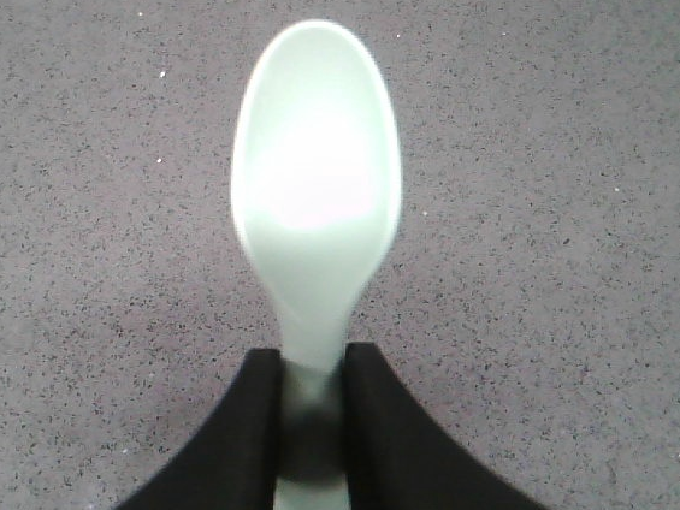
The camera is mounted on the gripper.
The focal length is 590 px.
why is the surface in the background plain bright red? It isn't red, it's grey with dark and light specks.
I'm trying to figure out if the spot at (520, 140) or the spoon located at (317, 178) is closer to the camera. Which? the spoon located at (317, 178)
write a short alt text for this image A pale green spoon above a speckled grey surface, with dark gripper fingers at the bottom.
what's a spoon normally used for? Eating or stirring food
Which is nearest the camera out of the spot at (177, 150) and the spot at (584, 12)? the spot at (177, 150)
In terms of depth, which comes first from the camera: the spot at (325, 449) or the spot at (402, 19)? the spot at (325, 449)
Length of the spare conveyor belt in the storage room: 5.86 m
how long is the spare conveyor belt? 5.86 m
